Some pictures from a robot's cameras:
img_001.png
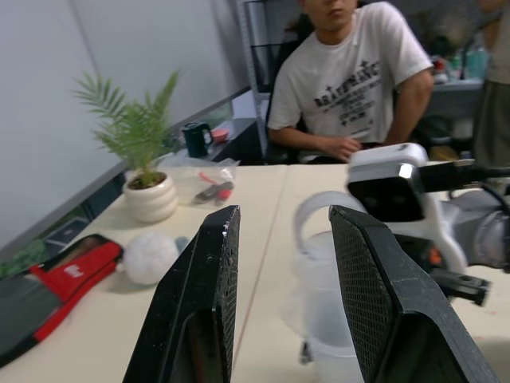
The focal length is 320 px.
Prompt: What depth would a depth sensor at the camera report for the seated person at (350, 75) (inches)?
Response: Approximately 39.7 in.

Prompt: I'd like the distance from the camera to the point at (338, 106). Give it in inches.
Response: Approximately 42.0 in.

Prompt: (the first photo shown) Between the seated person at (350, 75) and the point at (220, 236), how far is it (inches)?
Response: Approximately 41.7 in.

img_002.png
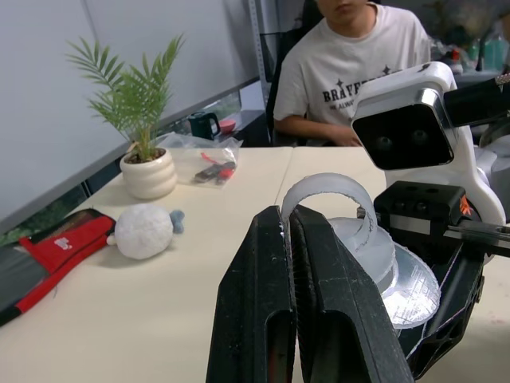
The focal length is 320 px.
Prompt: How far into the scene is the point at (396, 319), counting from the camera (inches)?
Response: Approximately 3.8 in.

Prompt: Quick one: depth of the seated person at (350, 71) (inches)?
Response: Approximately 39.3 in.

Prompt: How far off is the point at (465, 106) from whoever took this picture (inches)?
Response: Approximately 5.4 in.

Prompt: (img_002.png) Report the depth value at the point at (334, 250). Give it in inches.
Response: Approximately 2.9 in.

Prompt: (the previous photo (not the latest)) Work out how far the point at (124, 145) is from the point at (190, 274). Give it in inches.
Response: Approximately 20.7 in.

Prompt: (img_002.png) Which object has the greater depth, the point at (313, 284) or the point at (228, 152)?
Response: The point at (228, 152).

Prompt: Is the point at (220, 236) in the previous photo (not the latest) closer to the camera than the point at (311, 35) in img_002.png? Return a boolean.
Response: True

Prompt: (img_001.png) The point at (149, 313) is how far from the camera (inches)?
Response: Approximately 2.4 in.

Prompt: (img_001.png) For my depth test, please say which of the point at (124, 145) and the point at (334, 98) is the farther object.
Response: The point at (334, 98).

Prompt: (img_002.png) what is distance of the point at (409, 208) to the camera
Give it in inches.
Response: Approximately 5.9 in.

